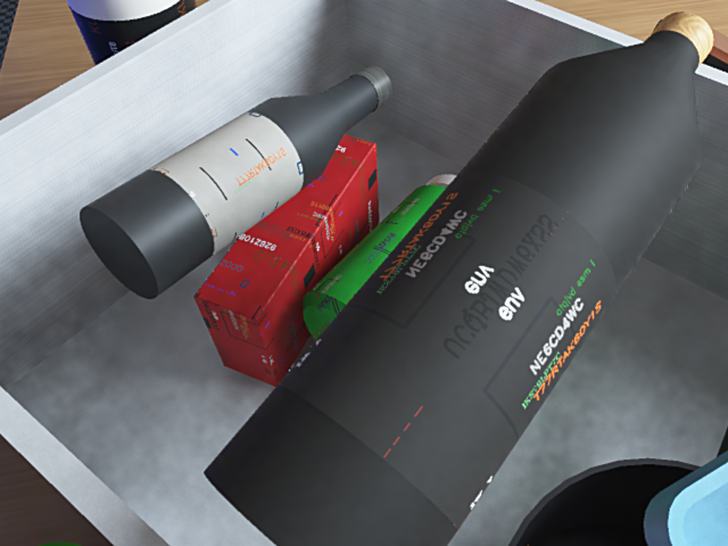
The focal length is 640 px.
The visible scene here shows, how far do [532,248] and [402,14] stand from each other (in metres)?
0.34

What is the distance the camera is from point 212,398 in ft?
1.48

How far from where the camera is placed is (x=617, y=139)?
254mm

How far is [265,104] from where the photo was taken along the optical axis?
41.1 cm

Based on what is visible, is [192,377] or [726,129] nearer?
[726,129]

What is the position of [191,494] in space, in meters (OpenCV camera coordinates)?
(-0.107, 0.138, 0.411)

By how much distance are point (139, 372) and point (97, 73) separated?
0.661 ft

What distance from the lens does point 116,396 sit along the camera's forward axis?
1.494 feet

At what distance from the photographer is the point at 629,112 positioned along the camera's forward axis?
0.850ft

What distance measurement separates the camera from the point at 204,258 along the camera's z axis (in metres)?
0.37

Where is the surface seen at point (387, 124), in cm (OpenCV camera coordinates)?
(2.2, -14.1, 61.1)

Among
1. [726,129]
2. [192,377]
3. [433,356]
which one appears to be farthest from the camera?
[192,377]

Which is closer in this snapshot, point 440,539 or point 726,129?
point 440,539

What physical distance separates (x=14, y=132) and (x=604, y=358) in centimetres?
40.2

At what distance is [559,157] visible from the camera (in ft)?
0.82

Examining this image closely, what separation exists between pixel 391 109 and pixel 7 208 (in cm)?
32.7

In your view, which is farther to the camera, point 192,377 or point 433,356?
point 192,377

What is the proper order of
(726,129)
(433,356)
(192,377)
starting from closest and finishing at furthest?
(433,356)
(726,129)
(192,377)

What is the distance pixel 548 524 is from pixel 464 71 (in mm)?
336

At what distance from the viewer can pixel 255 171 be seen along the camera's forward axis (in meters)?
0.38

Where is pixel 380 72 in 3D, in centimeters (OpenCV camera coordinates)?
(1.2, -14.7, 47.0)

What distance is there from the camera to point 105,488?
24.5 centimetres

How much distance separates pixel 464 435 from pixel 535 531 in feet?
0.53
